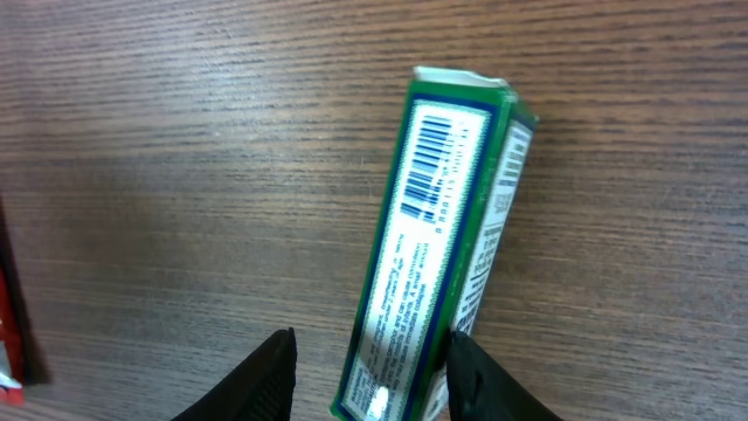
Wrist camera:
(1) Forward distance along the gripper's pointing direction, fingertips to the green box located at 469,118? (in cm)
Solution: roughly 0.7 centimetres
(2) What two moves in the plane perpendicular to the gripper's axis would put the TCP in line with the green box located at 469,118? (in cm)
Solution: 2.1 centimetres to the right, 5.6 centimetres up
